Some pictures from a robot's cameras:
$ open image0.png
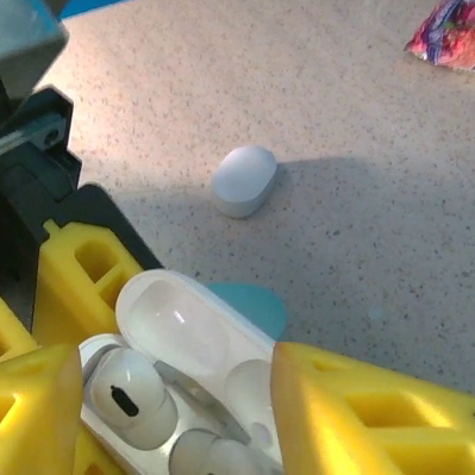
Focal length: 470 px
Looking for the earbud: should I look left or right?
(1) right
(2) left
2
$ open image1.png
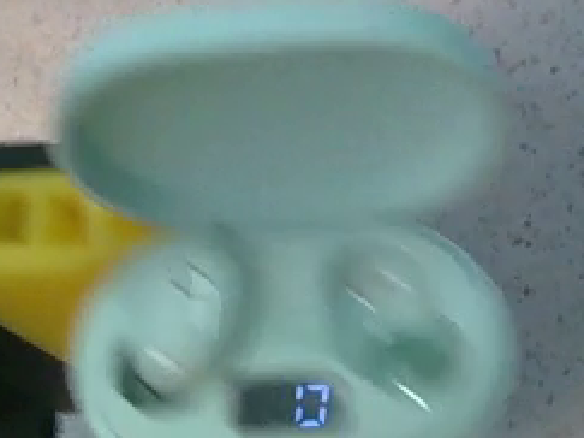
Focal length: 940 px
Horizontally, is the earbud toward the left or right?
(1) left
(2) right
2
